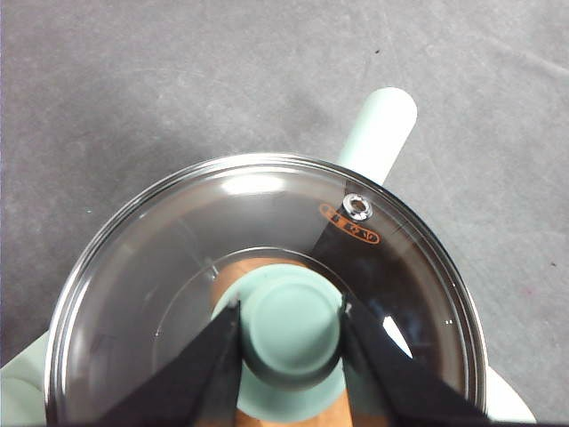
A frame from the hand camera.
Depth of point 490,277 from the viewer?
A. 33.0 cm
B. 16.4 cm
A.
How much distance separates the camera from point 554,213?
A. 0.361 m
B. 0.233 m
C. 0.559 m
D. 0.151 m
A.
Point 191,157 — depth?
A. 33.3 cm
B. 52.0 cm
A.
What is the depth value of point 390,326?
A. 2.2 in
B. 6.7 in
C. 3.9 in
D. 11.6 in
B.
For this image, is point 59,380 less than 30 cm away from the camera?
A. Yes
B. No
A.
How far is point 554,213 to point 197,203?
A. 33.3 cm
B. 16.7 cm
A.
